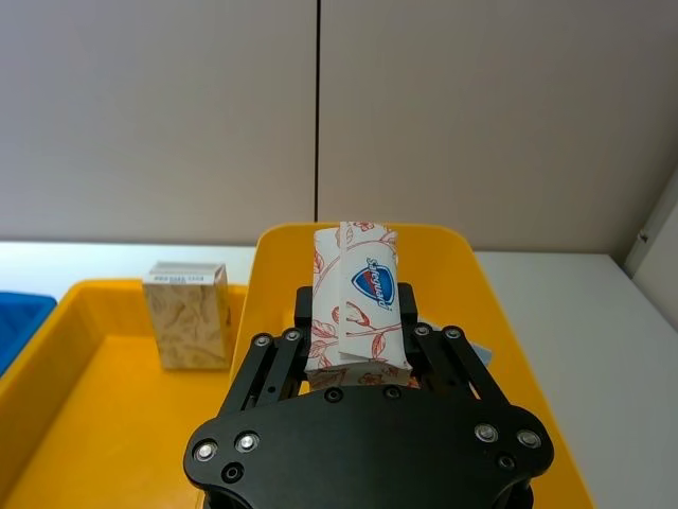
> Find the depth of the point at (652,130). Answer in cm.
About 50.3 centimeters.
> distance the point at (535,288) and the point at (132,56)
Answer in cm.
About 54.5 centimeters.
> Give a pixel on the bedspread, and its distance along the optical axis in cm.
No bedspread in view.
